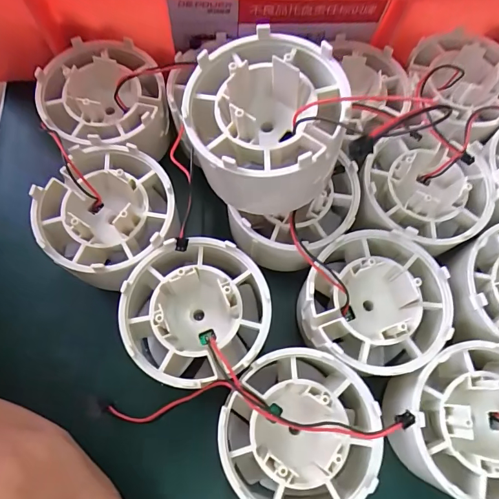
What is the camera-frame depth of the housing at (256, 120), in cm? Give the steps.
Opposite edges: (265, 24), (265, 215)
True size parallel to the image plane ≈ 6.5 cm
Size in the image = 215 - 24 = 191 px
Focal length ≈ 400 px
Depth = focal length * true size / size in the image = 400 * 6.5 / 191 = 13.6 cm
